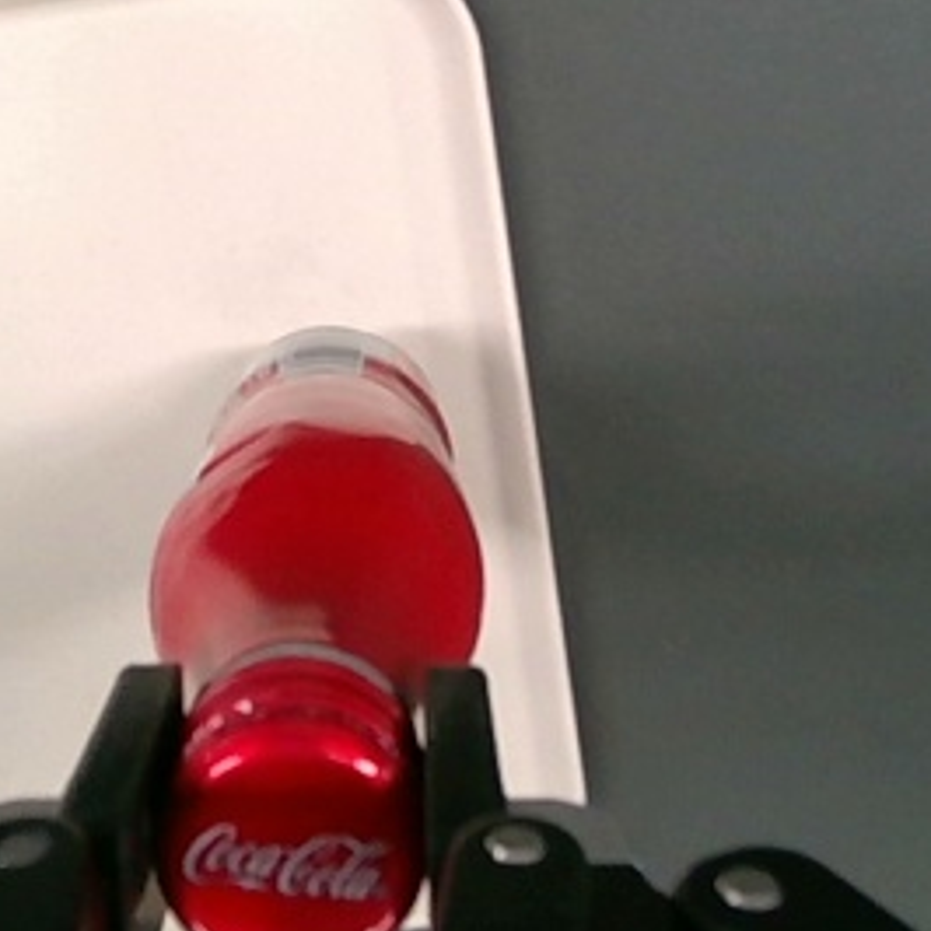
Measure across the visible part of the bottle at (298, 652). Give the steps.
Real size ~ 3.8 cm
Edge pixels: (159, 652), (470, 652)
Apparent size = 470 - 159 = 311 px
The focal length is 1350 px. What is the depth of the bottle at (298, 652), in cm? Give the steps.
Distance = focal length * real size / apparent size = 1350 * 3.8 / 311 = 16.5 cm
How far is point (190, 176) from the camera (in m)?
0.306
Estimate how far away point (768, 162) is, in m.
0.315
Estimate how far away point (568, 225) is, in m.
0.312
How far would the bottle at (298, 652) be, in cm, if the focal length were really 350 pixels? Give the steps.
Distance = focal length * real size / apparent size = 350 * 3.8 / 311 = 4.3 cm
